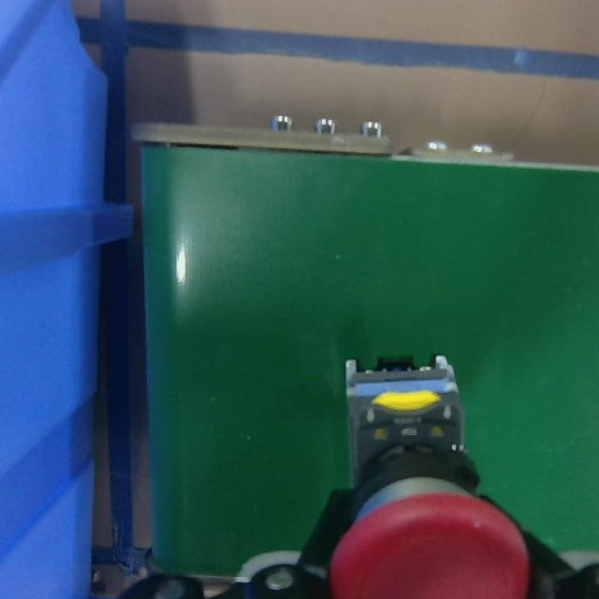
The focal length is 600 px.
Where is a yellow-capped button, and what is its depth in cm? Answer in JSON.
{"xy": [406, 402], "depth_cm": 15.6}
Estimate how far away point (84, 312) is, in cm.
23.5
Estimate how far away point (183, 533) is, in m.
0.219
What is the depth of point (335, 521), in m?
0.135
